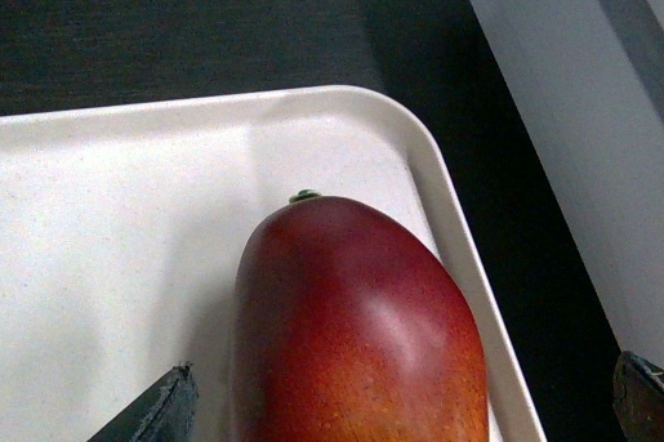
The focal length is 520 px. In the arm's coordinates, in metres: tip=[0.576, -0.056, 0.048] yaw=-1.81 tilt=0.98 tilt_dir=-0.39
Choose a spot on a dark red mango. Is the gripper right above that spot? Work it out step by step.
Dark red mango: at (364, 384)
Where the gripper would land: (395, 374)
Offset right in the picture ≈ -0.007 m
Offset up in the picture ≈ -0.003 m
Picture right, in the arm's axes = (cos(yaw), sin(yaw)) = (cos(-1.81), sin(-1.81)) = (-0.237, -0.972)
Picture up, in the arm's axes = (-sin(yaw), cos(yaw)) = (0.972, -0.237)
Move = offset right × picture right + offset up × picture up = -0.007 × (-0.237, -0.972) + (-0.003) × (0.972, -0.237) = (-0.001, 0.008) m
Target = tip + move = (0.576, -0.056) + (-0.001, 0.008) = (0.575, -0.048) m
Length of the move = √((-0.001)² + 0.008²) = 0.008 m
Lined up (within 0.02 m)? 0.008 < 0.02, so yes
